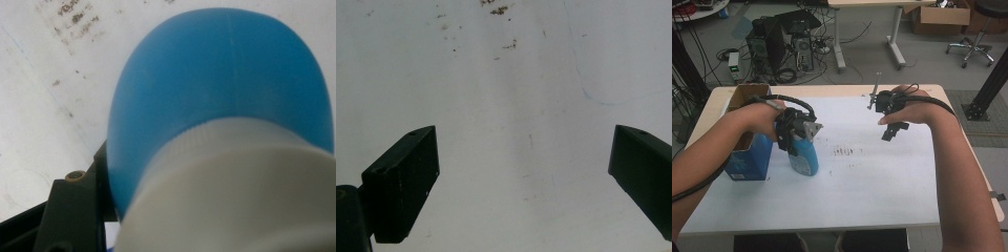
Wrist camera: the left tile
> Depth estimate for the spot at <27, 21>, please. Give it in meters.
0.199 meters
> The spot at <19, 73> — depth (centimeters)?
21.3 centimeters
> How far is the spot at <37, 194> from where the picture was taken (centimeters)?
24.8 centimeters
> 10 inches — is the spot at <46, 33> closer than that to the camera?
yes
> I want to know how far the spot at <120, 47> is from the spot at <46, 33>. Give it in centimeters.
6.5 centimeters
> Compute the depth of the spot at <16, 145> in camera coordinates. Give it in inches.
9.2 inches
